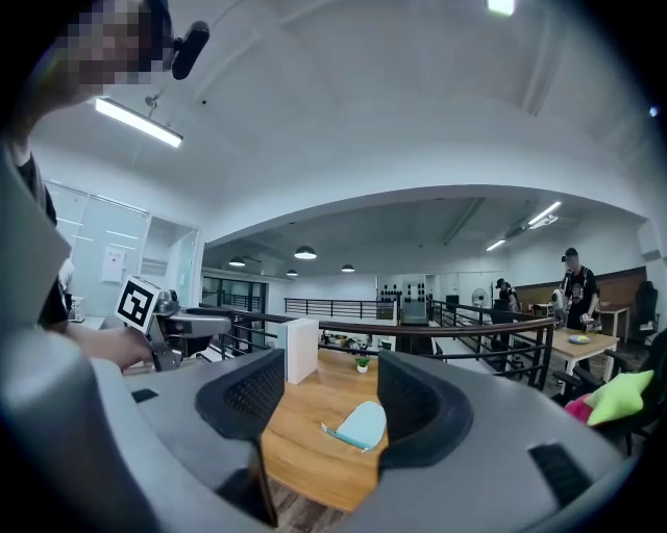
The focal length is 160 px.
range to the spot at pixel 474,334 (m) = 0.90
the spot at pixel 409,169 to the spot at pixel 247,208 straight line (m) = 2.11
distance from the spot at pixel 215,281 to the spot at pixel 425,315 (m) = 8.16
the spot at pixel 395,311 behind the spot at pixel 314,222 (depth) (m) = 0.94
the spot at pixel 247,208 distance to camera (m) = 2.04
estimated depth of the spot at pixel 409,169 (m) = 1.20
